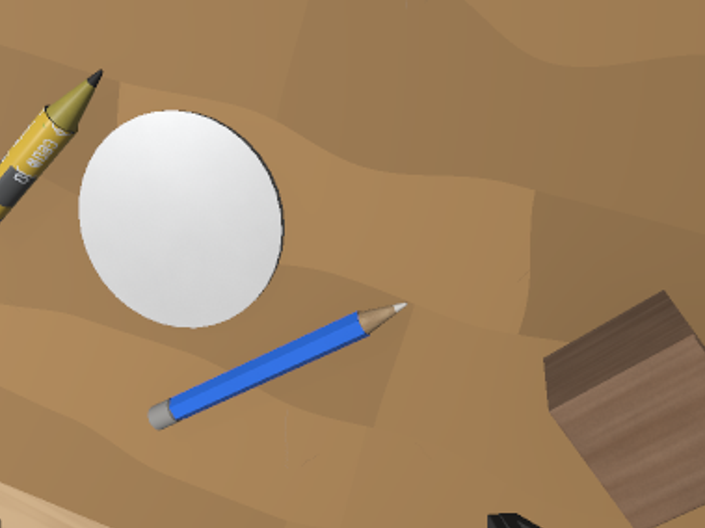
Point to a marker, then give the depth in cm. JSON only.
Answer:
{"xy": [28, 157], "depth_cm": 28.0}

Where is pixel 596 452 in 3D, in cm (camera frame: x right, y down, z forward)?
(7.4, 5.7, 22.6)

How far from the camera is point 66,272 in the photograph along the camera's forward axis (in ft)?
1.006

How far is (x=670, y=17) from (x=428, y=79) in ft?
0.257

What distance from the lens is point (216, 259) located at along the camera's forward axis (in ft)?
0.937

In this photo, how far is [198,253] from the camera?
0.287 m

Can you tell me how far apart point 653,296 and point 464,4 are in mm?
120

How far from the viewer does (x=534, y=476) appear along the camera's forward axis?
28.3 centimetres

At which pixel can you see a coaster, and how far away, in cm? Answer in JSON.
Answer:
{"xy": [181, 218], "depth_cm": 28.5}

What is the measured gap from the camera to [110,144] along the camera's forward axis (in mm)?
283

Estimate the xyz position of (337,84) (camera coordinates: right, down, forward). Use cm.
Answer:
(-0.6, -6.6, 26.3)

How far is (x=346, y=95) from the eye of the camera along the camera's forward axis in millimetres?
263

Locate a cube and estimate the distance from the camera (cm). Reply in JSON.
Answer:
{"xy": [655, 415], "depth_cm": 22.0}

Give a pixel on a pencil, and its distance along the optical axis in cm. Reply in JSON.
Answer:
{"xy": [270, 365], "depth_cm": 28.5}

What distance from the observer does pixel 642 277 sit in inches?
10.14

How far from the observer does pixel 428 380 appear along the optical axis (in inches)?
11.15
